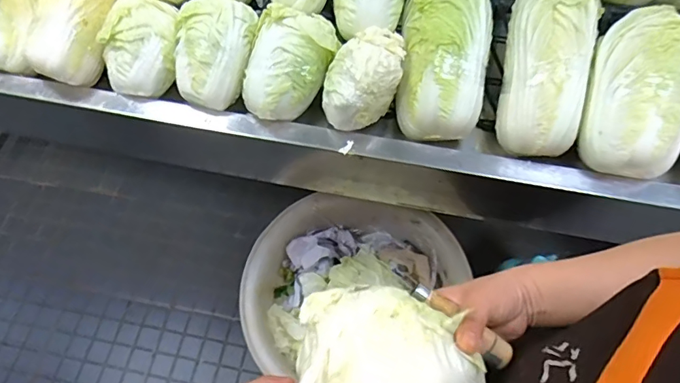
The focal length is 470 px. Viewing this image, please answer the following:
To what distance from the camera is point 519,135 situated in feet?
1.931

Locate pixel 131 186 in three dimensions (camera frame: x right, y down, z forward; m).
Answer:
(-0.650, -0.015, 1.467)

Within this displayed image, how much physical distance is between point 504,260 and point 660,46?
2.784 ft

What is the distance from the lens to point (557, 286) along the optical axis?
1.332ft

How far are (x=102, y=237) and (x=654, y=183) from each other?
1.370 metres

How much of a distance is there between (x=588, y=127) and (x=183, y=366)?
1.151m

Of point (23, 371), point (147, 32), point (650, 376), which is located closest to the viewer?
point (650, 376)

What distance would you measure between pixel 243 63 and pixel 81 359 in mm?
1062

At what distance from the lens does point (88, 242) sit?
1386mm

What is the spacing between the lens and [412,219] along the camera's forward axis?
40.28 inches

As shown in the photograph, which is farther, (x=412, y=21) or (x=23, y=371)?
(x=23, y=371)

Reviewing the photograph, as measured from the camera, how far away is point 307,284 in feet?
3.444

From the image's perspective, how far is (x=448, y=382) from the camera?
324 mm

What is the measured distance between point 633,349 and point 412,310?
5.48 inches

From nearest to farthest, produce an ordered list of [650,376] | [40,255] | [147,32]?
[650,376] < [147,32] < [40,255]

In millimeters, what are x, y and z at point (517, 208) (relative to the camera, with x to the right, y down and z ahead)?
(268, 25, 703)

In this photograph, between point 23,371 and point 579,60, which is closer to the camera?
point 579,60

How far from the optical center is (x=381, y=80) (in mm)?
579

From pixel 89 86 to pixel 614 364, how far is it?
0.711 metres

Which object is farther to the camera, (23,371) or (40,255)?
(40,255)

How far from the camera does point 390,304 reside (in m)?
0.342

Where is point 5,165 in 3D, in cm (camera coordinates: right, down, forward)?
(-104.4, -8.3, 147.1)

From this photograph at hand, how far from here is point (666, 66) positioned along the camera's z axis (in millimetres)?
539
